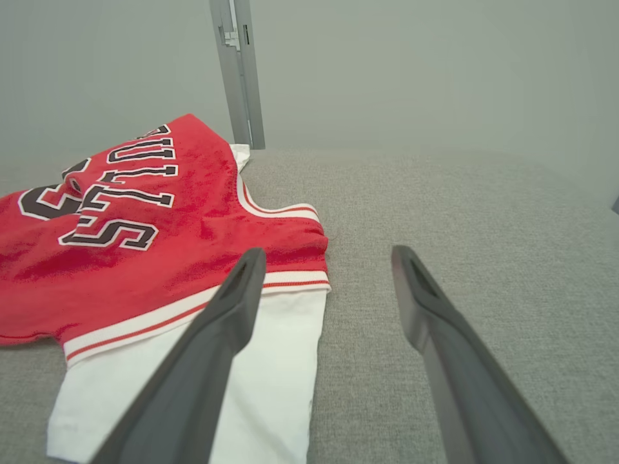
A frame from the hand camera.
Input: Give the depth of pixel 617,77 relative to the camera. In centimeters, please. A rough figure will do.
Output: 64 cm
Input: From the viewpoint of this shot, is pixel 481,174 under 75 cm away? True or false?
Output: true
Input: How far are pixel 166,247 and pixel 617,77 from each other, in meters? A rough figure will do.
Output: 0.95 m
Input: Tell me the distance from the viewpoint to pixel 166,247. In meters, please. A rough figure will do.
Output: 0.25 m
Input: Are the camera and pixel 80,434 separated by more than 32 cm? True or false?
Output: false
